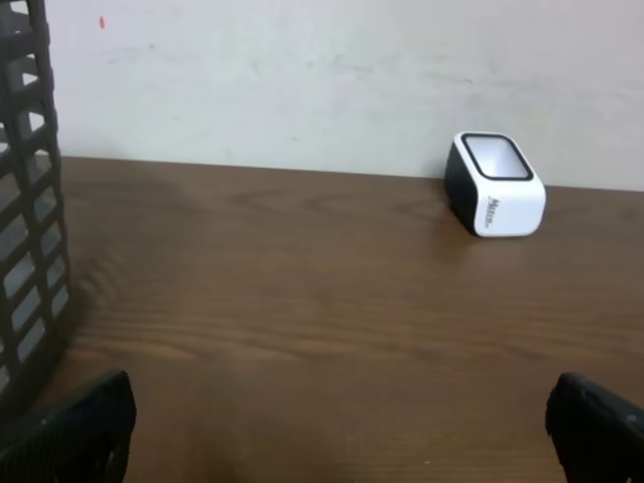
Q1. Would you say the spot at (333,263) lies more than 0.95 metres from where the camera is?
A1. No.

Q2. Would you say the spot at (256,305) lies more than 0.2 metres from where the camera is?
A2. Yes.

Q3. Would you say the spot at (294,82) lies more than 0.76 metres from where the camera is?
A3. No.

Q4. Would you say the spot at (27,94) lies more than 0.092 metres from where the camera is?
A4. Yes.

Q5. Would you say the spot at (568,274) lies more than 0.2 metres from where the camera is?
A5. Yes.

Q6. Would you say the spot at (376,333) lies more than 0.2 metres from where the camera is?
A6. Yes.

Q7. More than 0.44 metres between the camera and the spot at (578,362)?
A7. No.

